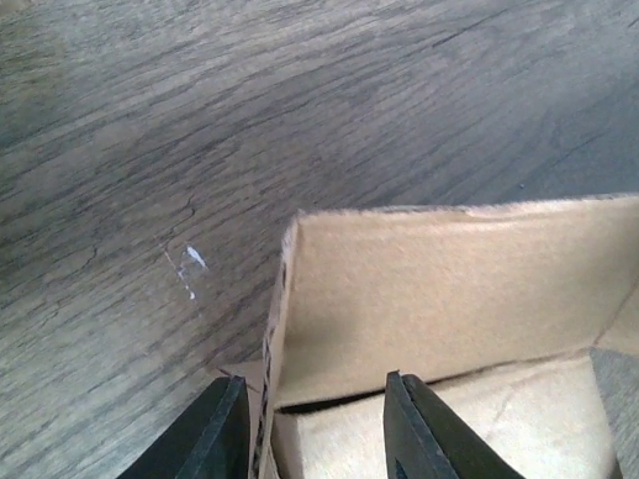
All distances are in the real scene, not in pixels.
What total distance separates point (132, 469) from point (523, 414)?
0.122 metres

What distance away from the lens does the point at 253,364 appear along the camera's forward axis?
22.0cm

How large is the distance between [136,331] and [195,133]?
9.3 centimetres

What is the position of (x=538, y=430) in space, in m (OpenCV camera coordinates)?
(0.066, 0.057, 0.146)

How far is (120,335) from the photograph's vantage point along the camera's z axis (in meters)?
0.202

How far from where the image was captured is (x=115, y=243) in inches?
8.12

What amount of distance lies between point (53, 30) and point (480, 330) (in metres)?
0.214

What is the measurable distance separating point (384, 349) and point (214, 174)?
138 millimetres

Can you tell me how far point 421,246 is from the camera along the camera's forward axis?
0.097 meters

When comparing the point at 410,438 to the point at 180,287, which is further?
the point at 180,287

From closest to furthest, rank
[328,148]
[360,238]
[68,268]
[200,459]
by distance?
1. [200,459]
2. [360,238]
3. [68,268]
4. [328,148]

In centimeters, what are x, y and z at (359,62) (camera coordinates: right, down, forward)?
(2.2, -9.9, 26.8)

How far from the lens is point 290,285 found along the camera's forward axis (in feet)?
0.312

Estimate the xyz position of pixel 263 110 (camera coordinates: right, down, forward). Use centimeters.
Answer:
(-2.8, -6.5, 24.2)

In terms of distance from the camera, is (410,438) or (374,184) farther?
(374,184)

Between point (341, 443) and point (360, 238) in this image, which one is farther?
point (341, 443)

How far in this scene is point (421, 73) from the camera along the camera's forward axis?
283mm

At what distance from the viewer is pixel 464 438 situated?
0.066m

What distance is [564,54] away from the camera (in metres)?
0.334

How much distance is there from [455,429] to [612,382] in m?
0.296

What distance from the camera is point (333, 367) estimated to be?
0.387 ft

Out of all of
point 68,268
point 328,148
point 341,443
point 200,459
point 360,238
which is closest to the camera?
point 200,459
